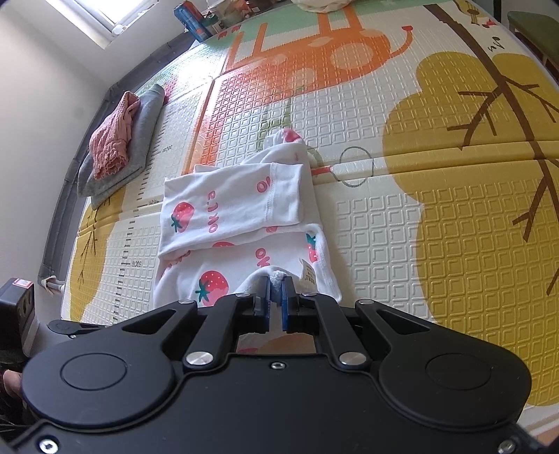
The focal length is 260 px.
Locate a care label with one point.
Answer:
[308,273]

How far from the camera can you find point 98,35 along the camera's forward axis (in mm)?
1201

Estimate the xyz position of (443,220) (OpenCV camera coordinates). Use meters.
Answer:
(0.152, 0.003, 0.203)

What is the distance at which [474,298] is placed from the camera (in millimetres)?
166

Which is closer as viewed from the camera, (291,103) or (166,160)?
(291,103)

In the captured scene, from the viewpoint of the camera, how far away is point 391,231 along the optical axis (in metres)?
0.224

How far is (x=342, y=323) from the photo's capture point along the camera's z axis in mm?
72

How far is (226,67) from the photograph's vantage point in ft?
1.648

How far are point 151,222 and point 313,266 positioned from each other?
285mm

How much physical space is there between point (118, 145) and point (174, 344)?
513 mm

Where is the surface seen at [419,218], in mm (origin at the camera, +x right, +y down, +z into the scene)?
(131, 1, 216)

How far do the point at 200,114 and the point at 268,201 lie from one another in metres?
0.284

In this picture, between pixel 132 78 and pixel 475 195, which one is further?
pixel 132 78

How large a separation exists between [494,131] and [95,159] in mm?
700

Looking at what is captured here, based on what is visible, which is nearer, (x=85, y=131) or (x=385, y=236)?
(x=385, y=236)

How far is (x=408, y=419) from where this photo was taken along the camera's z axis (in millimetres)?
33

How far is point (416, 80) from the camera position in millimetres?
268

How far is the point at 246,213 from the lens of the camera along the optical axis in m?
0.280
